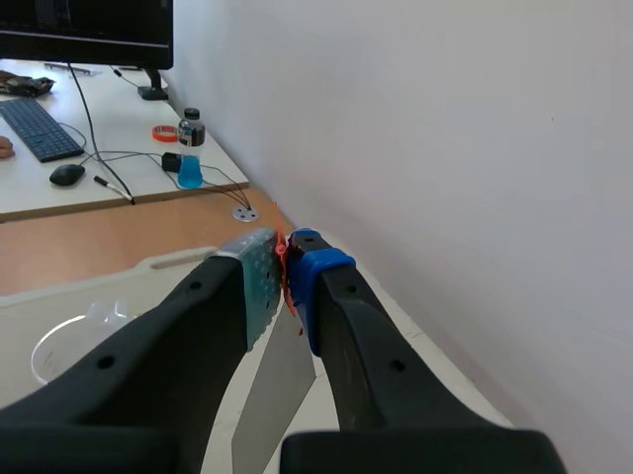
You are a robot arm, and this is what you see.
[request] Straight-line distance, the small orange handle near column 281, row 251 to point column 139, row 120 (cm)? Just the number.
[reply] 144.1
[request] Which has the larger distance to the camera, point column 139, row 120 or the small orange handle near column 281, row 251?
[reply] point column 139, row 120
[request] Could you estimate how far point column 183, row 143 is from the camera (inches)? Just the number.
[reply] 40.7
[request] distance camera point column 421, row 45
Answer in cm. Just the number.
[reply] 64.1
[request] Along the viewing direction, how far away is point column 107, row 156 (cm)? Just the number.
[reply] 113.7
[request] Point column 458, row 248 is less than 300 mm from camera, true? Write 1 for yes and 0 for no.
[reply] 0
